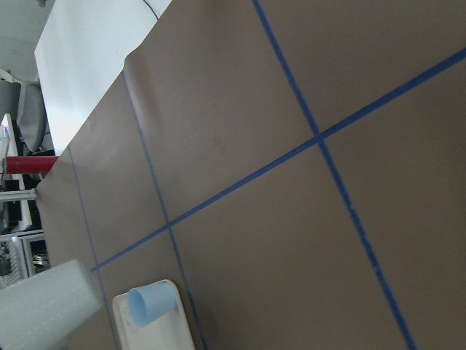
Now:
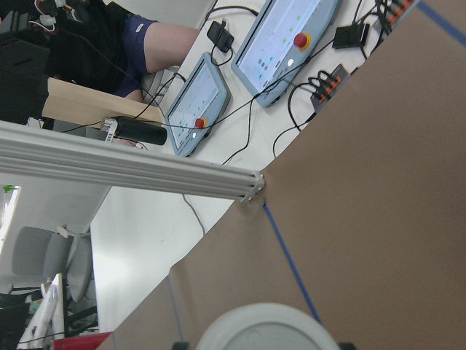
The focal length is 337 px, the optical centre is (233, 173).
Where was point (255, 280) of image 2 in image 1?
[221, 46]
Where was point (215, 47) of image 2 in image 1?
out of view
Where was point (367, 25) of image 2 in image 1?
out of view
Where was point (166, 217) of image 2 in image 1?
[120, 23]
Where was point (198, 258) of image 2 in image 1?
[156, 41]
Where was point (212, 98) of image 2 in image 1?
out of view
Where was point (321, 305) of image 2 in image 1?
[292, 52]
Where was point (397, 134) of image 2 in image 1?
out of view
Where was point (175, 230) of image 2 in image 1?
[131, 36]
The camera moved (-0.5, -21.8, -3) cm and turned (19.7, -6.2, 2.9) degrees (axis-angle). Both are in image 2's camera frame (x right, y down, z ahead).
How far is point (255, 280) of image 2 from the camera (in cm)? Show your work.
Match in image 1: (221, 46)
Lens distortion: small
Without the rotation = (221, 46) rotated by (-19.7, 6.2, -2.9) degrees = (254, 167)
Disparity in y = 167 - 280 = -113 px
Pixels from centre = 167 - 173 = -6 px
Depth = (focal length · move down - pixels from centre · move ahead) / disparity = (337 · (-21.8) - (-6) · (-3)) / (-113) = (-7346.6 - 18) / (-113) = -7364.6 / (-113) = 65.2 cm
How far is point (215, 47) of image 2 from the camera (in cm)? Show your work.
Match in image 1: out of view, so can't triangulate
Depth ≈ 105.6 cm
